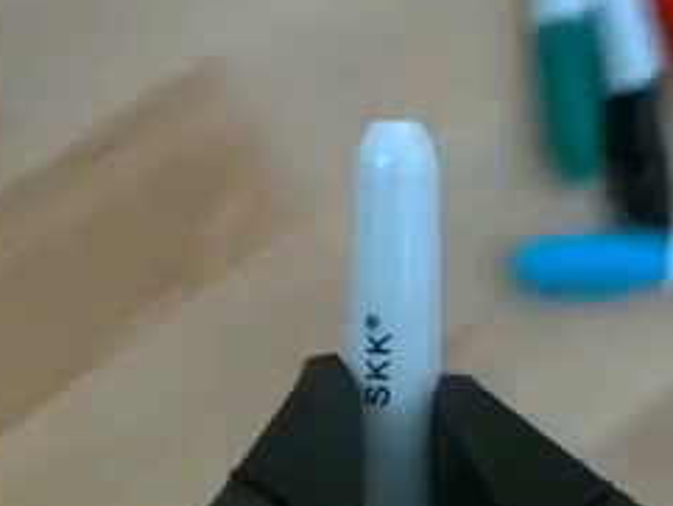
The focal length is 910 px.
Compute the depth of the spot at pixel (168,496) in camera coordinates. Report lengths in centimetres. 21
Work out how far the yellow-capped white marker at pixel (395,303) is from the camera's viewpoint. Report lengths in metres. 0.10
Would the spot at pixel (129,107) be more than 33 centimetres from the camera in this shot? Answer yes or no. no
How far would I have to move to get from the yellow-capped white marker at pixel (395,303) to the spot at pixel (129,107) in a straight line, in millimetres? 113
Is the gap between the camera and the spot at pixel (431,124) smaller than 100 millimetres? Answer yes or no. no
